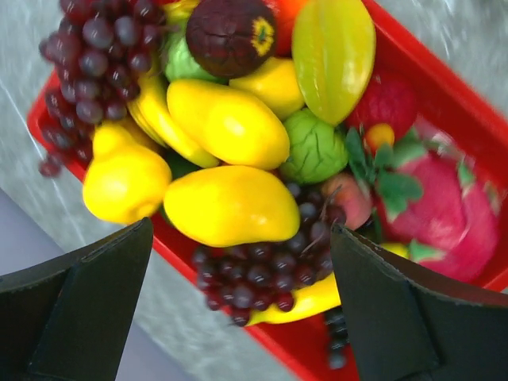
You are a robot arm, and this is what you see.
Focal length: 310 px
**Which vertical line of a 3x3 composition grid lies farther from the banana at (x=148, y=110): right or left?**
right

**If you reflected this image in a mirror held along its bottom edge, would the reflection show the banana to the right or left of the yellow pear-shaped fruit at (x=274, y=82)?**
left

